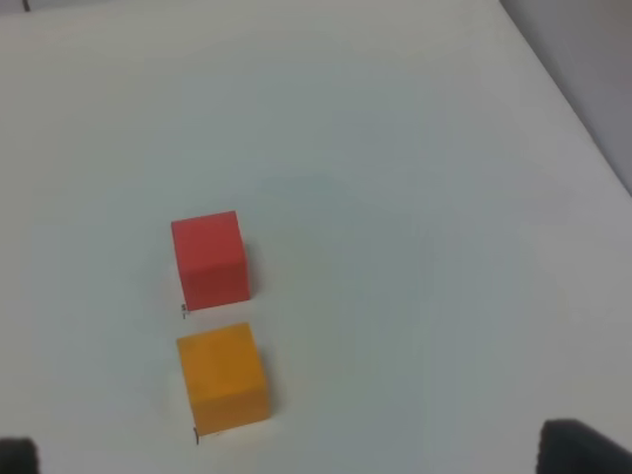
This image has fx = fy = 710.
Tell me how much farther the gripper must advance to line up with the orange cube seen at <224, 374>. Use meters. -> 0.226 m more.
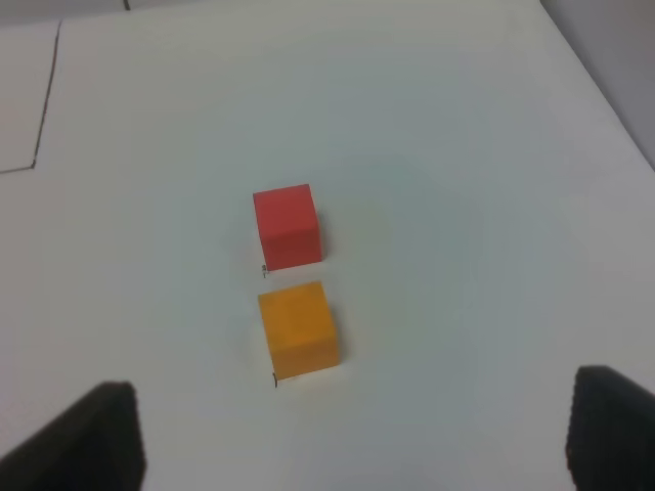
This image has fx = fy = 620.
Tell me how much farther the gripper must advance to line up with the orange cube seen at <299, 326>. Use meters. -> 0.226 m more.
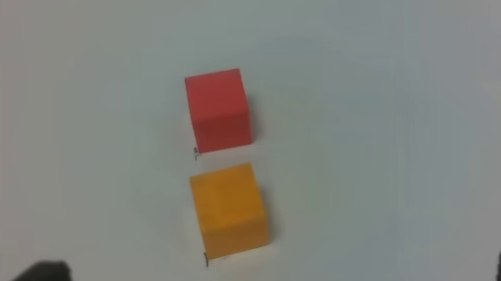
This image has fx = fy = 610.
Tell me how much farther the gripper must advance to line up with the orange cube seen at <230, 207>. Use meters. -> 0.226 m more.
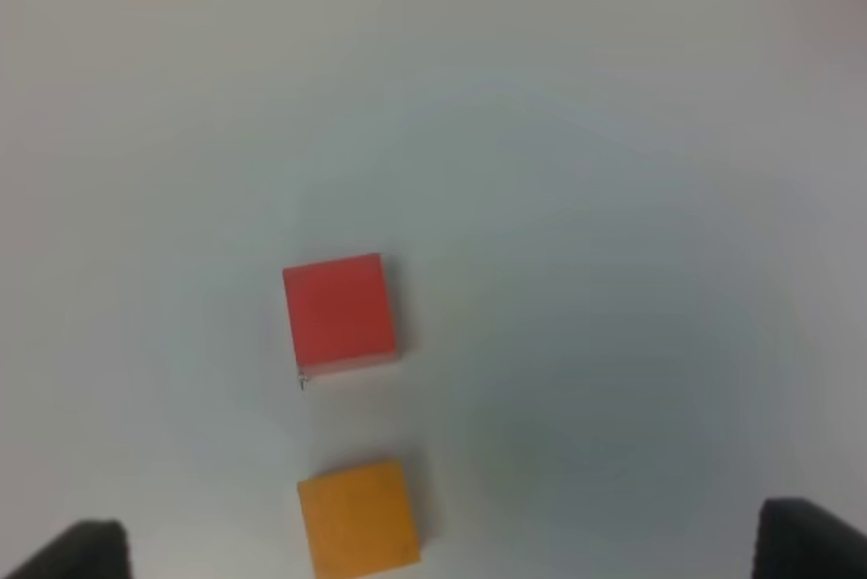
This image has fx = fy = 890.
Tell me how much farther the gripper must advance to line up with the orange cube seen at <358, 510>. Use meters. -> 0.197 m more.
